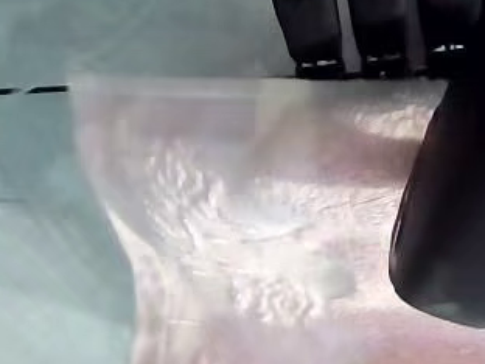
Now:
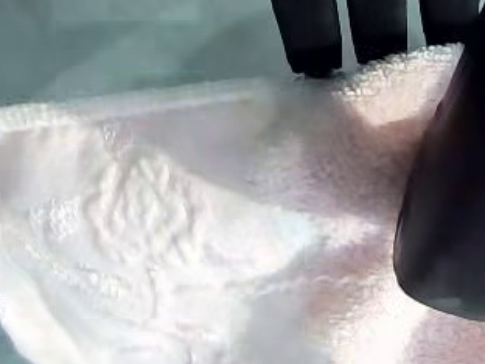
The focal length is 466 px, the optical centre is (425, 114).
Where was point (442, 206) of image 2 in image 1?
on the gripper
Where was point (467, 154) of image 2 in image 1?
on the gripper
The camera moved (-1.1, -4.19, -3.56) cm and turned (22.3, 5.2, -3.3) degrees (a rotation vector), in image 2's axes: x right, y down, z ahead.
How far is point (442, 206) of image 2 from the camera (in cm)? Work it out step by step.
In image 1: it moves with the camera, so can't triangulate
Estimated depth ≈ 7.5 cm
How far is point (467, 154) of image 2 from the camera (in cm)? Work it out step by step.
In image 1: it moves with the camera, so can't triangulate
Estimated depth ≈ 6.8 cm
